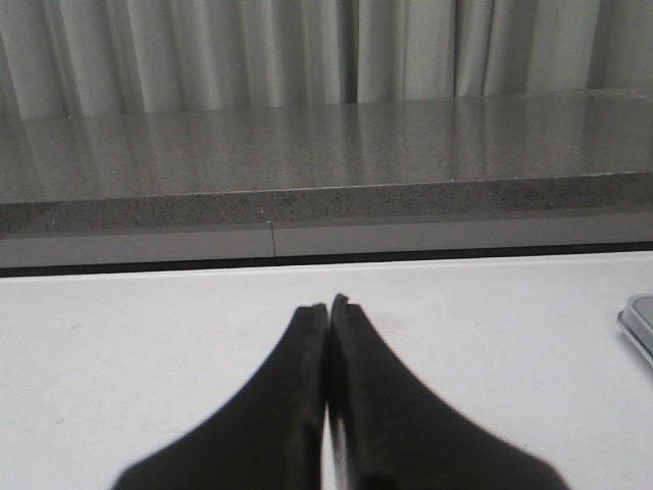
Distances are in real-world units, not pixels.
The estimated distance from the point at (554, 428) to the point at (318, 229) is 322mm.
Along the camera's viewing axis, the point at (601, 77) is 1155mm out.
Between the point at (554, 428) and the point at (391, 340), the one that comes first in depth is the point at (554, 428).
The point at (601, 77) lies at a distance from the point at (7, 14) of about 1312mm.
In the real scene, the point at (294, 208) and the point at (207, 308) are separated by 145mm, point to point.
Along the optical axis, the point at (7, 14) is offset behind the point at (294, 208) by 497mm.
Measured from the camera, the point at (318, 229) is 586mm away.
